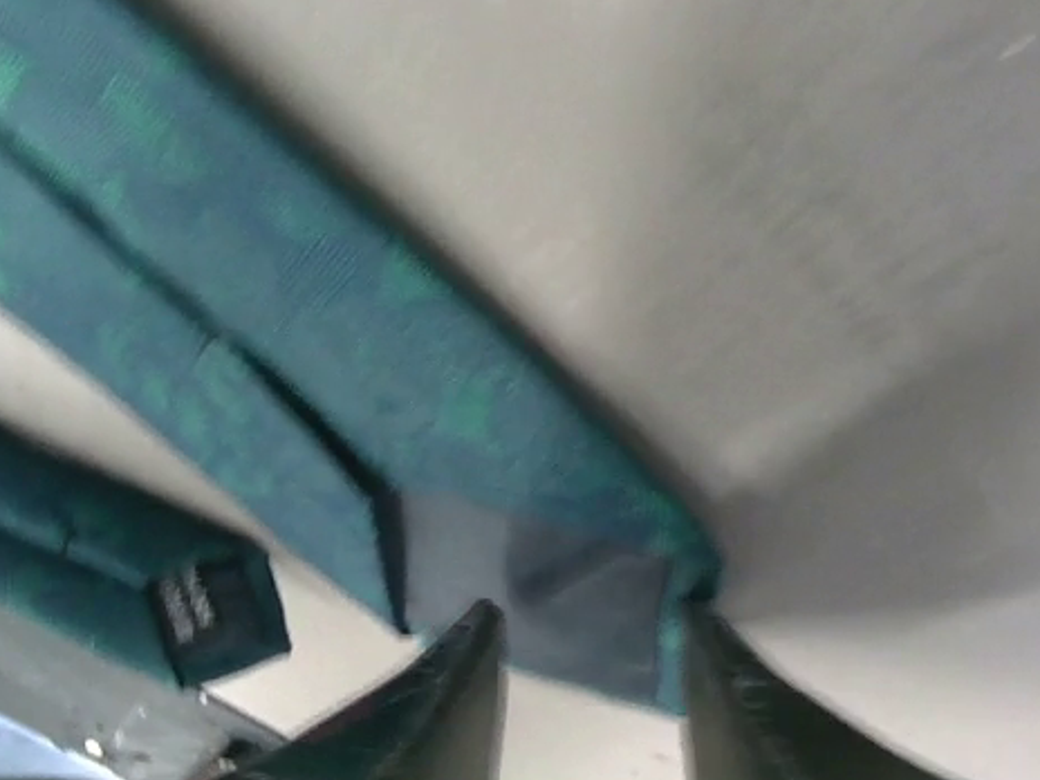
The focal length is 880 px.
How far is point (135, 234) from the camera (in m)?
0.12
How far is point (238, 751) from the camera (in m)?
0.27
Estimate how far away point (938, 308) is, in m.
0.09
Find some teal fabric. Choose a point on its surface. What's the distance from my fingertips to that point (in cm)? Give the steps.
Where the fingertips would meet: pixel (591, 617), depth ≈ 14.9 cm
Teal fabric: pixel (14, 523), depth ≈ 16.5 cm
Ahead = object depth - fingertip depth = 16.5 - 14.9 = 1.6 cm
Right of the fingertips ≈ -11.0 cm
Down from the fingertips ≈ -1.5 cm
Straight-line distance = √(ahead² + right² + down²) = √(1.6² + (-11.0)² + (-1.5)²) = 11.2 cm
